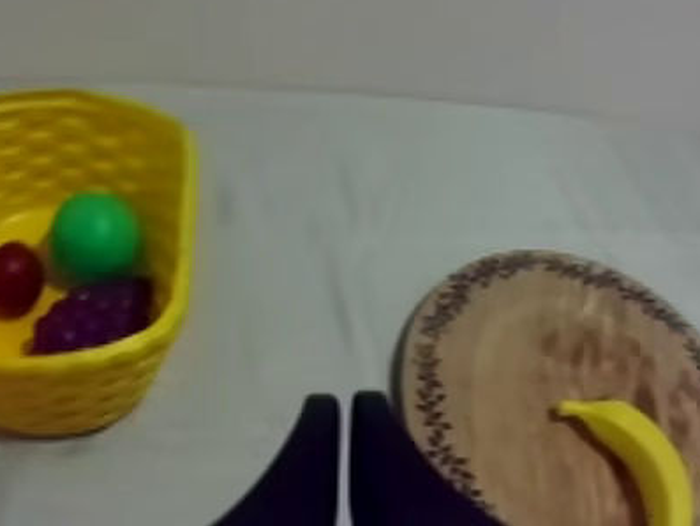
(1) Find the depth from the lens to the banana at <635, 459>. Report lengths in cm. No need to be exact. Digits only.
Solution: 48
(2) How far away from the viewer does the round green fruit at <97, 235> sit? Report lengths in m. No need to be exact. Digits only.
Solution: 0.47
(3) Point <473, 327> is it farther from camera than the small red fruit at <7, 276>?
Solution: Yes
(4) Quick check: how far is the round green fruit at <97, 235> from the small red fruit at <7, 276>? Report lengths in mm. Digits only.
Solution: 74
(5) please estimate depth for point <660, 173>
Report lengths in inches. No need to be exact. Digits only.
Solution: 31
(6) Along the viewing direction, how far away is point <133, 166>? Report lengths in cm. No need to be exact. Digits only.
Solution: 51
